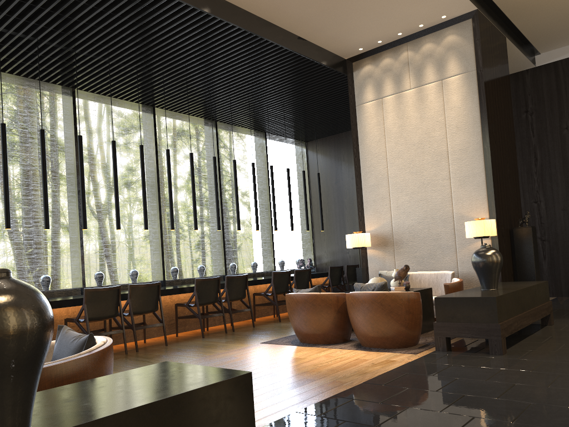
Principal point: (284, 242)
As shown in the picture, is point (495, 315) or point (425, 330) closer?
point (495, 315)

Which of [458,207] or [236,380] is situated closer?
[236,380]

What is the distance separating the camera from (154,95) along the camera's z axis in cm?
835

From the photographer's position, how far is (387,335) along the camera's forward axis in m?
4.95

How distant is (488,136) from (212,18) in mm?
3871

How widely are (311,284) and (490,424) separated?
6210 mm

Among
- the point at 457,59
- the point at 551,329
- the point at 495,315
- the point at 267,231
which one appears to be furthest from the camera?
the point at 267,231

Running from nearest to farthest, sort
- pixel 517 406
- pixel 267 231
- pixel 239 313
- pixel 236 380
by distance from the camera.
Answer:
pixel 236 380 → pixel 517 406 → pixel 239 313 → pixel 267 231

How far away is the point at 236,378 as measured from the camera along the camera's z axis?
1.94m

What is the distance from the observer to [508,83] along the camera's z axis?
7.47 meters

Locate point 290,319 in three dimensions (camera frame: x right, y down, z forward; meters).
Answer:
(0.07, 0.90, 5.73)

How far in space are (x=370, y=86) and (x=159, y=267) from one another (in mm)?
4758

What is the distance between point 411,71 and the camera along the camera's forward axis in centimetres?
729

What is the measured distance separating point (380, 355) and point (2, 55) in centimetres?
614

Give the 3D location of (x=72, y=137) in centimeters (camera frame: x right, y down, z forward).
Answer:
(-335, -166, 777)

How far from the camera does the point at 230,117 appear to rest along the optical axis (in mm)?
9961

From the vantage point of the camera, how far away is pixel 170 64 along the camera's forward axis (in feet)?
23.6

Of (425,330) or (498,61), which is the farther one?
(498,61)

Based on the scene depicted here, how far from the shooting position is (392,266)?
7535mm

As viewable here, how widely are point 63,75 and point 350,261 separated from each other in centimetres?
707

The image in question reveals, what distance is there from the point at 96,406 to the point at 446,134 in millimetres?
6418

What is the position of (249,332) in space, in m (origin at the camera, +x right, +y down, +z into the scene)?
(-0.50, 1.28, 6.99)

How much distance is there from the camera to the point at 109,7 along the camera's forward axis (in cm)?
556
